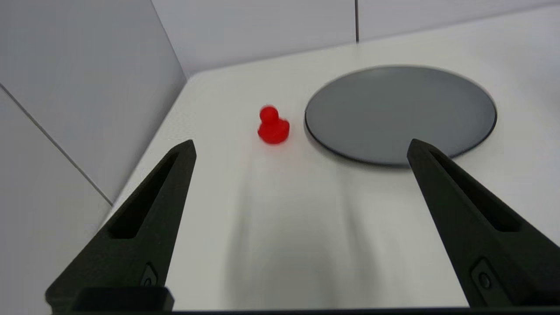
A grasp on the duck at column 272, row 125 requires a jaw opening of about 40 mm.
